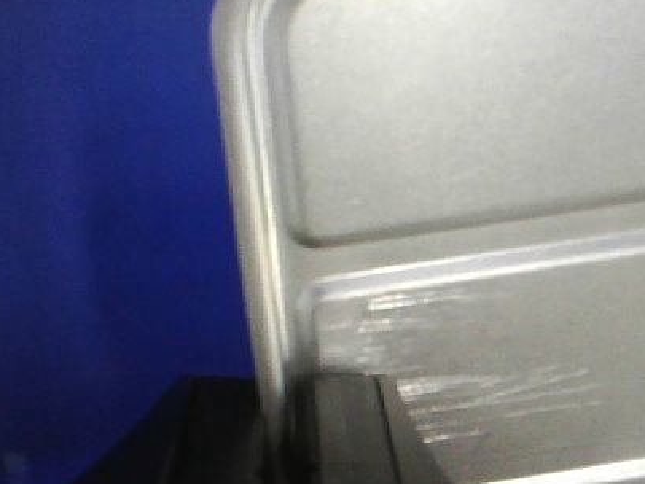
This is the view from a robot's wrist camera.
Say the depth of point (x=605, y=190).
Around 13.1 cm.
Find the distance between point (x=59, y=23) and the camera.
That's 31.0 cm.
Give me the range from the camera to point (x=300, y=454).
9.8 cm, roughly.
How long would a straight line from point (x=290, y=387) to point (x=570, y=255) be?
roughly 5.2 cm
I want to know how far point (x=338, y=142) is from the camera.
12.0 cm from the camera.
